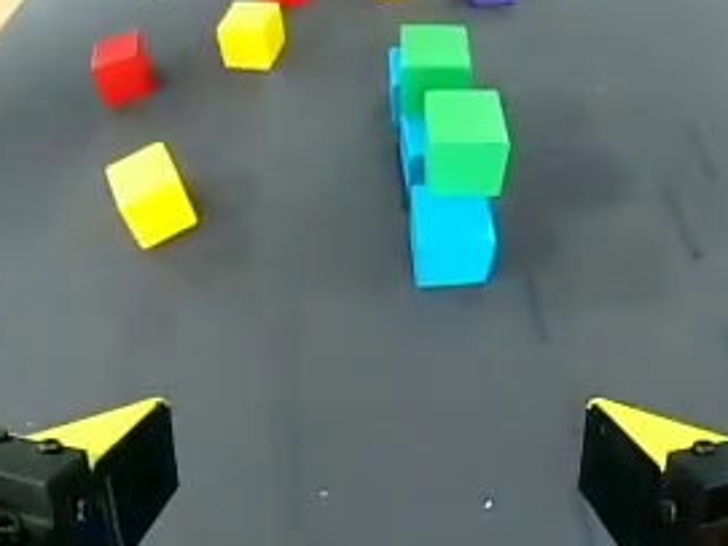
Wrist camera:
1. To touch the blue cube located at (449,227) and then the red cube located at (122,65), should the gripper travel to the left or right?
Left.
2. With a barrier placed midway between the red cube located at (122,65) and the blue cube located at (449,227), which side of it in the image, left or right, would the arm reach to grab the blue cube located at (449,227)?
Right.
